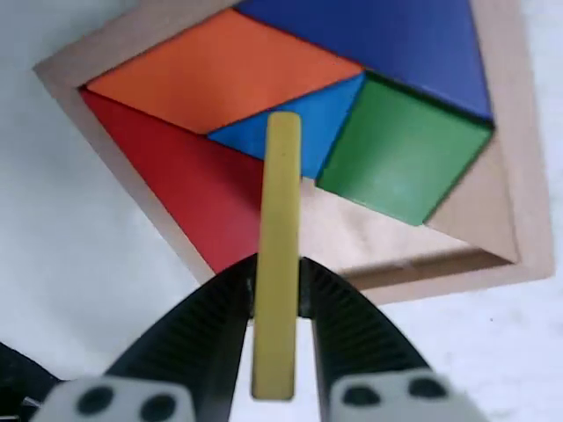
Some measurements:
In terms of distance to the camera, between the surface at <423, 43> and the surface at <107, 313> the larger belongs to the surface at <107, 313>.
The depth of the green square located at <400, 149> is 4.5 inches.
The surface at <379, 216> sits 5.4 inches from the camera.
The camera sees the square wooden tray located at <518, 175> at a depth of 4.6 inches.
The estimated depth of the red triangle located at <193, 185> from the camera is 5.4 inches.
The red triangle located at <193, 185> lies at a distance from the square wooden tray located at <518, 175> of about 4.0 inches.
